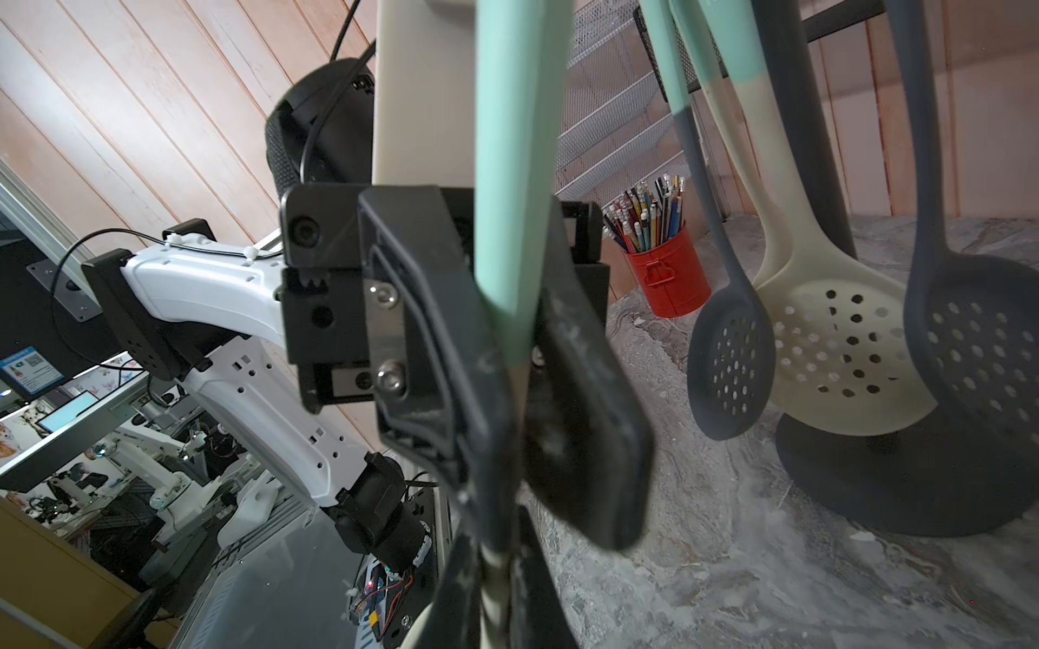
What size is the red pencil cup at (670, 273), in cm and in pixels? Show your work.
Actual size ≈ 11.1 cm
Edges: (657, 247), (690, 312)
Size in the image = √((690 − 657)² + (312 − 247)²) = 73 px
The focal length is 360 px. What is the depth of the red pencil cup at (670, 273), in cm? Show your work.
Distance from the camera = focal length × actual size / size in the image = 360 × 11.1 / 73 = 54.7 cm
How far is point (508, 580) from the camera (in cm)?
6.8
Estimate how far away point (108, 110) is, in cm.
54.7
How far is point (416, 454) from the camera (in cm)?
8.8
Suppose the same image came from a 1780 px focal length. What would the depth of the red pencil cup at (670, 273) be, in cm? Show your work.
Distance from the camera = focal length × actual size / size in the image = 1780 × 11.1 / 73 = 270.7 cm
